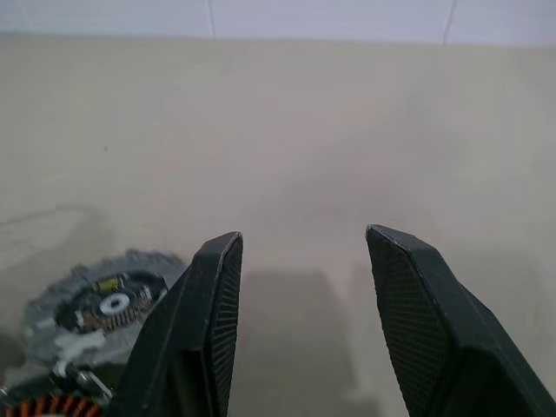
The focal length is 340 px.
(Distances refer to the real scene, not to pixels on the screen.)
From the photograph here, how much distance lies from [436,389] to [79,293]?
19.1 cm

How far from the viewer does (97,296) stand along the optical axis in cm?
19.2

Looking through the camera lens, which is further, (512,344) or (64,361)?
(64,361)

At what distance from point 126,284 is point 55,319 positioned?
3.8cm

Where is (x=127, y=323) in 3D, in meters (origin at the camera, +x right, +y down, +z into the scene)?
(-0.073, 0.058, 0.172)

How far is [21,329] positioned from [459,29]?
570 mm

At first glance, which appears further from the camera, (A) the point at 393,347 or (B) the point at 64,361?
(B) the point at 64,361

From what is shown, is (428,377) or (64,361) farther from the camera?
(64,361)

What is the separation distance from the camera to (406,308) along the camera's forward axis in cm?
7.4

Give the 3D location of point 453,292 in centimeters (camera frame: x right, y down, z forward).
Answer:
(3.4, 1.6, 6.5)

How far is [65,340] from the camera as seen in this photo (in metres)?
0.163

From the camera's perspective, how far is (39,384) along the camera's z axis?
150mm

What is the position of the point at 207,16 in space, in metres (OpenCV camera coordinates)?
(-0.101, -0.297, 0.525)

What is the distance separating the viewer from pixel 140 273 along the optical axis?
0.668 ft

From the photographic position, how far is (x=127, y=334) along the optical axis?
0.166 meters

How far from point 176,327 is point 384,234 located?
0.056 metres

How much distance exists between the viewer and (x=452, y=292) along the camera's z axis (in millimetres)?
65

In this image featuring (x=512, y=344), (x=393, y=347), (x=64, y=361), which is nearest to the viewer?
(x=512, y=344)

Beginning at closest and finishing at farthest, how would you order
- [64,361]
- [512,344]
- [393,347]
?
[512,344] < [393,347] < [64,361]

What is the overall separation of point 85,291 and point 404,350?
0.594ft

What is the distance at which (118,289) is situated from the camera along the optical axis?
0.641 ft

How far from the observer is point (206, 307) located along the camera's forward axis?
6.5 cm
